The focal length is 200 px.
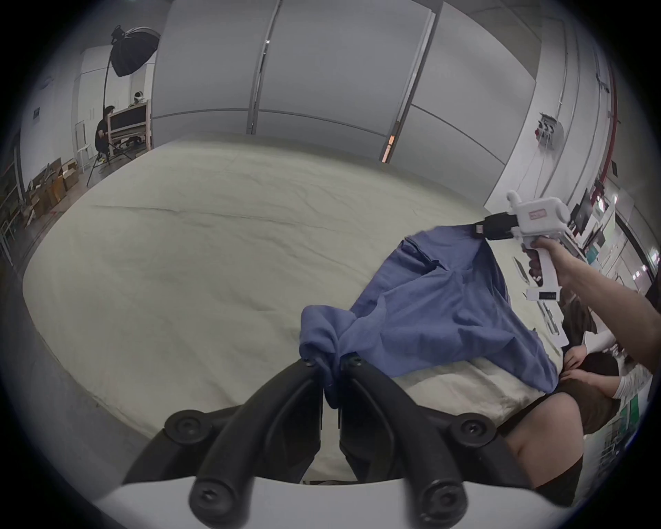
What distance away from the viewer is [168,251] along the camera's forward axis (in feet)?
0.777

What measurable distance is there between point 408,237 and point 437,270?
0.374ft

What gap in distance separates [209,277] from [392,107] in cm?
150.7

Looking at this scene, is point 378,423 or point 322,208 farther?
point 322,208

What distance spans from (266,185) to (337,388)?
17.93 inches

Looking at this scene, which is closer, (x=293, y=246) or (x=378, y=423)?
(x=378, y=423)

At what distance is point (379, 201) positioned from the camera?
521 mm

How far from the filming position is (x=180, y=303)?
0.644 feet

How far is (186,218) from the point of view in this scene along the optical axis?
0.957ft

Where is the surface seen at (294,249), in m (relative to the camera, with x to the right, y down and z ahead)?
(-0.057, -0.026, 0.308)

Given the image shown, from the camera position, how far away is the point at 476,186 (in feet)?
4.649

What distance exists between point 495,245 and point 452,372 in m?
0.666

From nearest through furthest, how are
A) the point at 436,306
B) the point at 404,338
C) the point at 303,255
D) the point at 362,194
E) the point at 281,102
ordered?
the point at 404,338
the point at 436,306
the point at 303,255
the point at 362,194
the point at 281,102

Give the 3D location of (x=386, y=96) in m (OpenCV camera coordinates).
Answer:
(0.381, -1.162, 0.979)

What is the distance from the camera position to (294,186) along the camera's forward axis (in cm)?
45.4

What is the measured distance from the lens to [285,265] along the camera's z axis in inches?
11.06

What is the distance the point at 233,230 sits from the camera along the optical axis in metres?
0.303

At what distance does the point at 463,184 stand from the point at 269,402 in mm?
2001

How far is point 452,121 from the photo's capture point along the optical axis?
1.038 metres

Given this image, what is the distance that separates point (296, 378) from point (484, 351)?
0.316m

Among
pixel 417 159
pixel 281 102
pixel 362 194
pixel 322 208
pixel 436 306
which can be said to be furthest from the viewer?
pixel 417 159

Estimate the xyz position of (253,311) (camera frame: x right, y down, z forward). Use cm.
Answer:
(-9.4, 5.6, 22.2)

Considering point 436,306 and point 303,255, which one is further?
point 303,255
